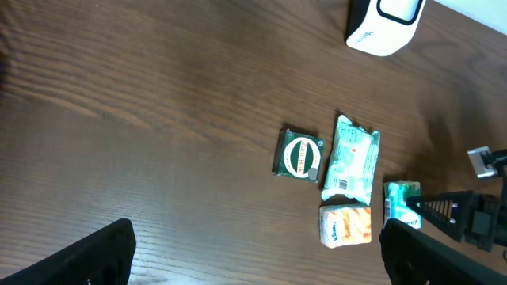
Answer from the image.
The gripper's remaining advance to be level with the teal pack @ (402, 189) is 10.3 in.
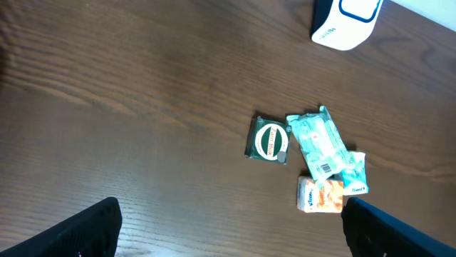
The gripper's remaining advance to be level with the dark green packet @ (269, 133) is 9.8 in.
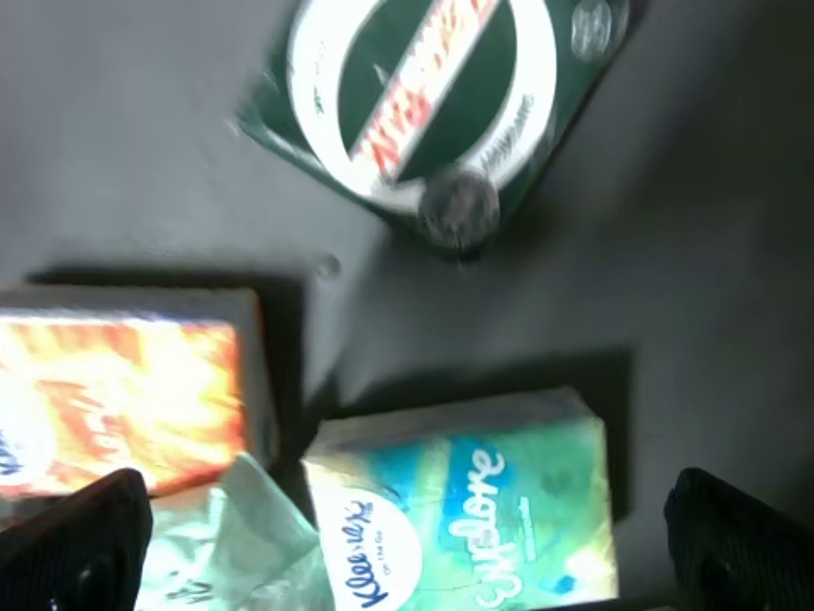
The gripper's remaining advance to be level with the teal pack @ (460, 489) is 1.1 in.
